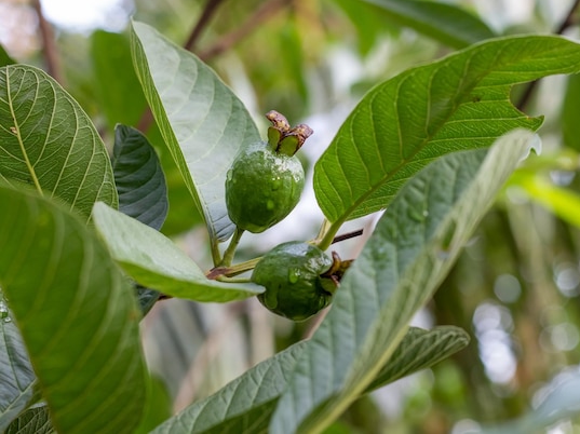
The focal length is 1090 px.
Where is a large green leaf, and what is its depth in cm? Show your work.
Position in the image: (433, 118)
Endpoints: (314, 189), (567, 40)
Span in pixels = √((567 − 314)² + (189 − 40)²) = 294 px
True span ≈ 10.2 cm
Depth = focal length × true span / span in pixels = 1090 × 10.2 / 294 = 37.8 cm
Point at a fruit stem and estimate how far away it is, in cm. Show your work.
Position in the image: (231, 247)
Endpoints: (223, 266), (240, 229)
Span in pixels = √((240 − 223)² + (266 − 229)²) = 41 px
True span ≈ 1.5 cm
Depth = focal length × true span / span in pixels = 1090 × 1.5 / 41 = 39.9 cm
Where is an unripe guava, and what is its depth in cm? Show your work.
Position in the image: (295, 280)
Endpoints: (259, 261), (331, 299)
Span in pixels = √((331 − 259)² + (299 − 261)²) = 81 px
True span ≈ 2.7 cm
Depth = focal length × true span / span in pixels = 1090 × 2.7 / 81 = 36.3 cm
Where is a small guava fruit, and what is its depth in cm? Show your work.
Position in the image: (267, 177)
Endpoints: (243, 229), (287, 122)
Span in pixels = √((287 − 243)² + (229 − 122)²) = 116 px
True span ≈ 4.1 cm
Depth = focal length × true span / span in pixels = 1090 × 4.1 / 116 = 38.5 cm
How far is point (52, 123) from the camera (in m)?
0.374
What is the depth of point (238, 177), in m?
0.382
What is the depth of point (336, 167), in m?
0.385
